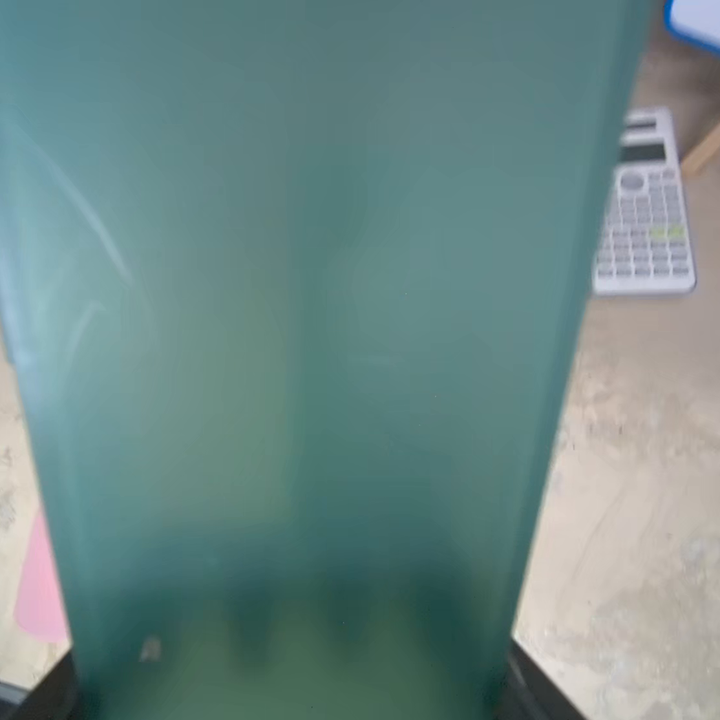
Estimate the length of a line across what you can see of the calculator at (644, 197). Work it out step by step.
Actual size: about 17.3 cm
Opposite edges: (644, 109), (644, 295)
Size in pixels = 295 - 109 = 186 px
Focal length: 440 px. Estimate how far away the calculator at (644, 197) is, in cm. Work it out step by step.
Depth = focal length * actual size / size in pixels = 440 * 17.3 / 186 = 40.9 cm
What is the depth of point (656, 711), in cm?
31.8
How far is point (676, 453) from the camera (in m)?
0.354
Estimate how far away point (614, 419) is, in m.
0.369
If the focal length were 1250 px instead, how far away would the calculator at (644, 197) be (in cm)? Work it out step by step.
Depth = focal length * actual size / size in pixels = 1250 * 17.3 / 186 = 116.3 cm
